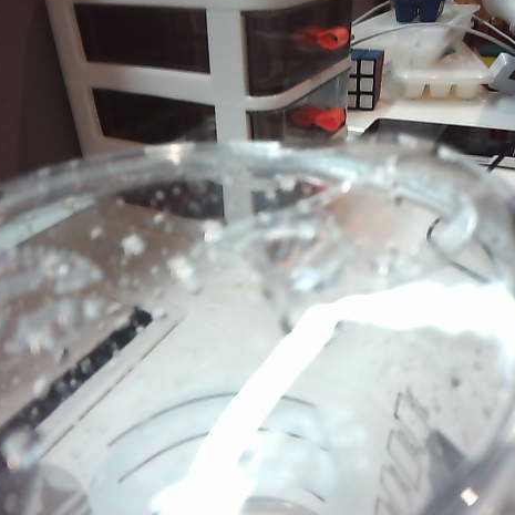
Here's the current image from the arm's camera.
Projected onto the approach axis, the distance from the fingertips to the phone at (x=480, y=144) comes to 0.395m.
To line the gripper up with the phone at (x=480, y=144), it needs to move 0.195m to the right.
